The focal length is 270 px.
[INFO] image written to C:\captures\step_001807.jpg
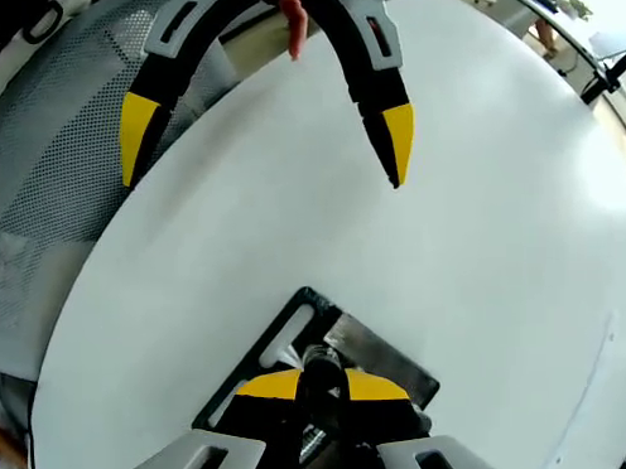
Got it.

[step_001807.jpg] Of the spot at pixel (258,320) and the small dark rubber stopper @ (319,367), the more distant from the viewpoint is the spot at pixel (258,320).
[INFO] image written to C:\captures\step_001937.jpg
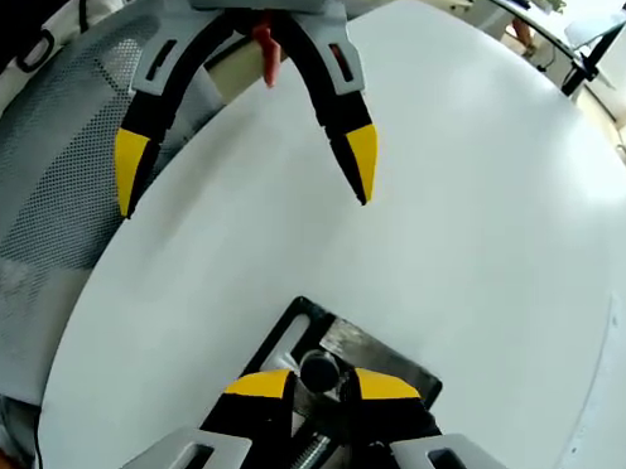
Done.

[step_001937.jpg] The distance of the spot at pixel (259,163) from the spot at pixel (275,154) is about 1.7 centimetres.
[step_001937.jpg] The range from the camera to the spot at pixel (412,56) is 30.9 centimetres.
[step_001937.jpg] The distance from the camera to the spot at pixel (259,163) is 23.4 centimetres.
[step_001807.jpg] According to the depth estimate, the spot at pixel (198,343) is 17.9 centimetres from the camera.
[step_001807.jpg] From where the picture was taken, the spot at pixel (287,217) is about 20.7 centimetres away.
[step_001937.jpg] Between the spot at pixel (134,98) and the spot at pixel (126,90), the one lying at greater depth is the spot at pixel (126,90).
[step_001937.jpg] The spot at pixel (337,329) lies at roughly 14.9 centimetres from the camera.
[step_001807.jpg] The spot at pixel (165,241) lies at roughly 19.8 centimetres from the camera.
